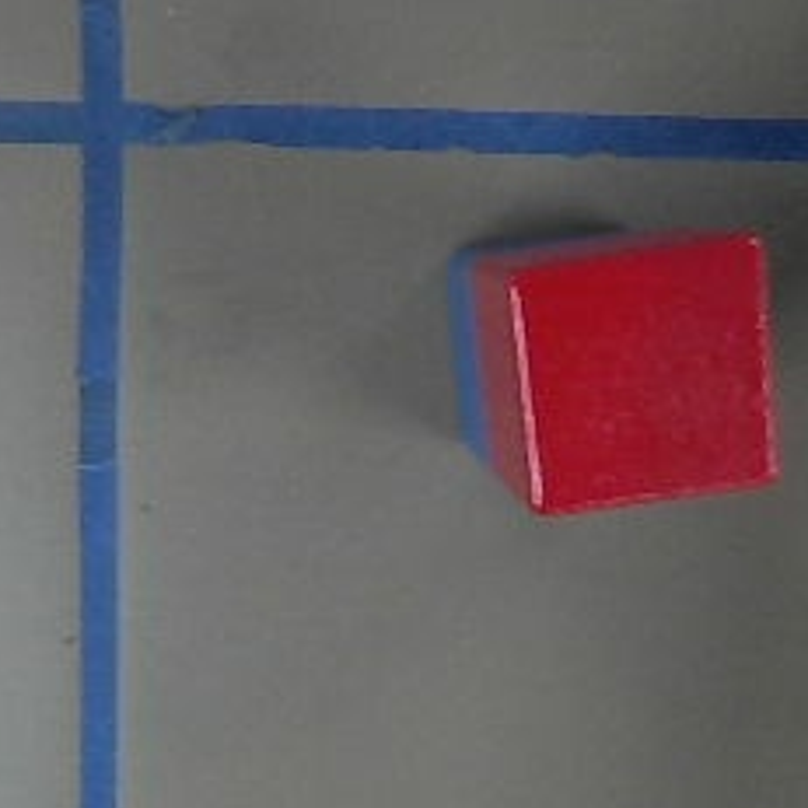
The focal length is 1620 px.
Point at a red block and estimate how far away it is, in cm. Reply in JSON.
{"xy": [631, 369], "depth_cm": 31.9}
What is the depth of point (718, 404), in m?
0.32
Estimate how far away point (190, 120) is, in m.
0.40
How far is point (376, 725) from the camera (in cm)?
43.6
